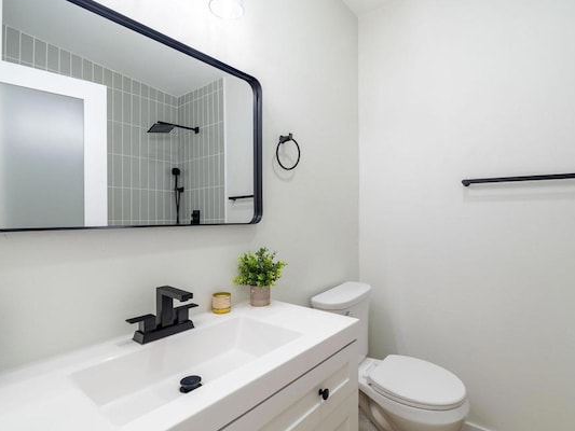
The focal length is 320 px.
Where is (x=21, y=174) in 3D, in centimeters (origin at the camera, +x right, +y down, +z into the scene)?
(-60, -9, 75)

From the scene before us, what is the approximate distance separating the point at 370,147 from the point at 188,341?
5.04ft

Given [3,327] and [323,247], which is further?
[323,247]

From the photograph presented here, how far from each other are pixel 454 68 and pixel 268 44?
3.39 feet

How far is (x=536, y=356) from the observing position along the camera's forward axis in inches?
56.2

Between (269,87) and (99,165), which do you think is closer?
(99,165)

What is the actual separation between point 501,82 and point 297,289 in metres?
1.45

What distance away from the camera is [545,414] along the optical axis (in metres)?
1.41

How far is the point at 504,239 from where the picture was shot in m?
1.51

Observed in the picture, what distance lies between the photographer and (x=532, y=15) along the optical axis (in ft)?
4.71

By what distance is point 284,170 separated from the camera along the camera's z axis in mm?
1433

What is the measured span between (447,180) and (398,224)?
1.20 ft

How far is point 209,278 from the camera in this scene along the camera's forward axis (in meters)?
1.12

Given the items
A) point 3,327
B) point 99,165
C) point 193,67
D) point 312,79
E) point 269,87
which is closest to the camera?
point 3,327

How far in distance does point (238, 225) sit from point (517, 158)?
1.37 m

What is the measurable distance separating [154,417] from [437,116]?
180 cm

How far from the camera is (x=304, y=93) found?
156 centimetres

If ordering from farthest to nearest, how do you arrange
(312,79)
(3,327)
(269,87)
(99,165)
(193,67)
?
(312,79)
(269,87)
(193,67)
(99,165)
(3,327)

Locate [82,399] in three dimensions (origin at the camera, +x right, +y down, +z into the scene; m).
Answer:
(-0.38, 0.34, 0.62)

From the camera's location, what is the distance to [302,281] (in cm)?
151

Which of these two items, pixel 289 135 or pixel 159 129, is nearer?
pixel 159 129

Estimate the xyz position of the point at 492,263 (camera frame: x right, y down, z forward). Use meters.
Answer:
(1.04, 0.24, 1.54)

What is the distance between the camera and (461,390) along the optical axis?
4.18ft
